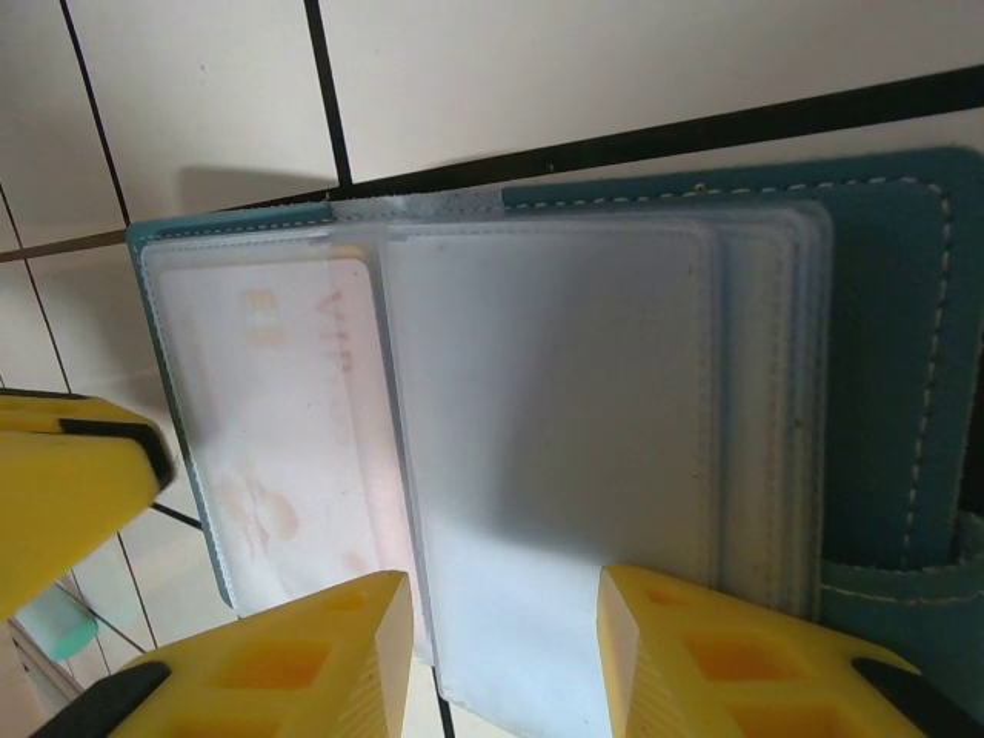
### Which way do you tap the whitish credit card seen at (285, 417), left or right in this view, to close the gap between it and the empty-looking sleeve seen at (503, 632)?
right

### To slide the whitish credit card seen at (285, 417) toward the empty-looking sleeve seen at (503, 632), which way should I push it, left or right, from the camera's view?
right

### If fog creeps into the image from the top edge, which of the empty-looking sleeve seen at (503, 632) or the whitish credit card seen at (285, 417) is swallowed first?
the whitish credit card

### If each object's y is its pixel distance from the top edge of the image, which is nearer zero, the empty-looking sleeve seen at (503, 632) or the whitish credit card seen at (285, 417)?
the whitish credit card

